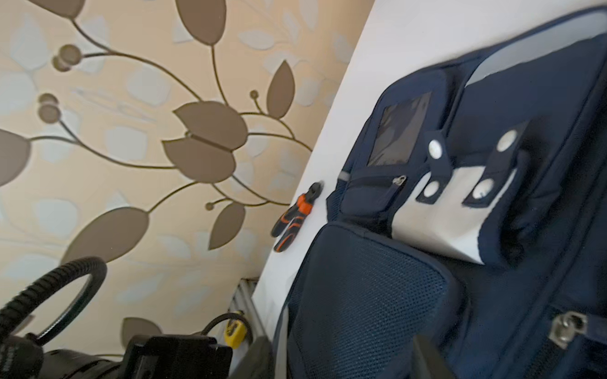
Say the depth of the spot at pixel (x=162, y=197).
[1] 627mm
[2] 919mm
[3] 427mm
[1] 627mm
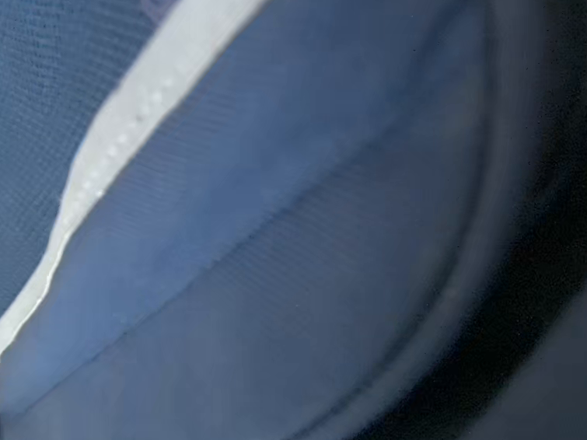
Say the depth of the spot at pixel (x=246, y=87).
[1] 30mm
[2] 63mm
[2] 63mm
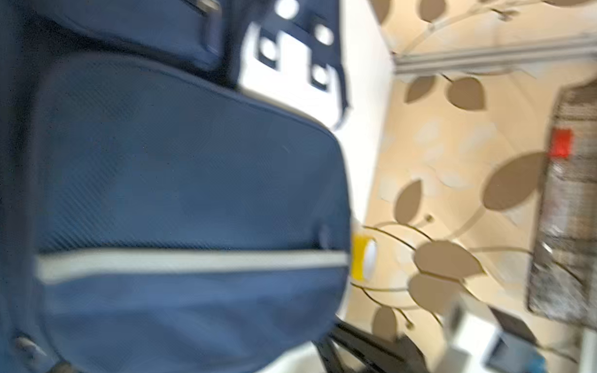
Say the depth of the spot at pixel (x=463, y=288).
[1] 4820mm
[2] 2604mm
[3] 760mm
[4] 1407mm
[3] 760mm
